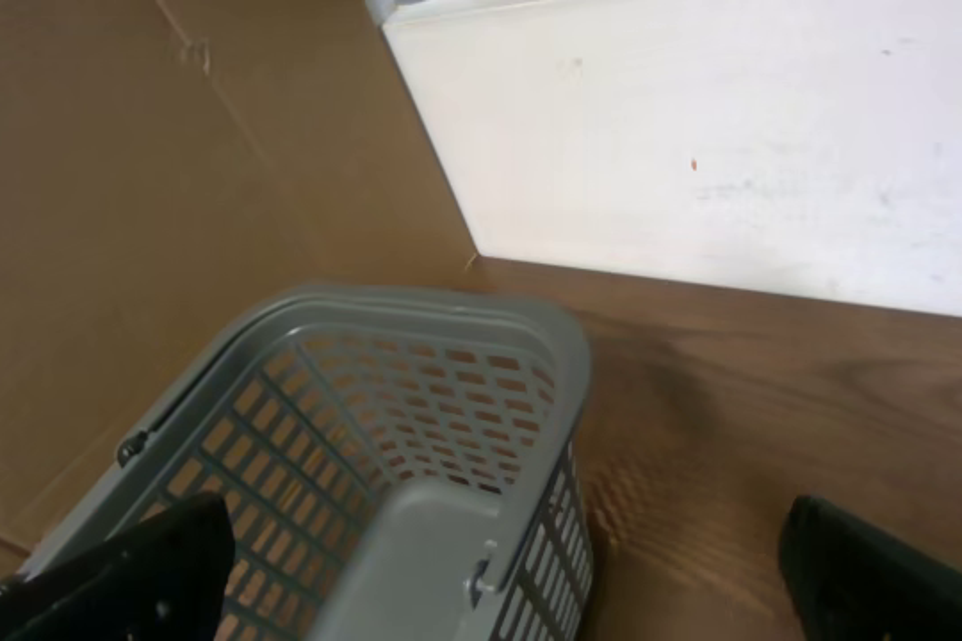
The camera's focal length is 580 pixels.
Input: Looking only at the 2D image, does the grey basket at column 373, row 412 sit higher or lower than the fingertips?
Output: higher
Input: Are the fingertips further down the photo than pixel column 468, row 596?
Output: no
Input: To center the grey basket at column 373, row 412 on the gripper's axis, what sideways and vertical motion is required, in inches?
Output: 4.6 to the left; 9.2 down
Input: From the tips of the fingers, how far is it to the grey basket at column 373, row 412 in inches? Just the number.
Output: 17.6
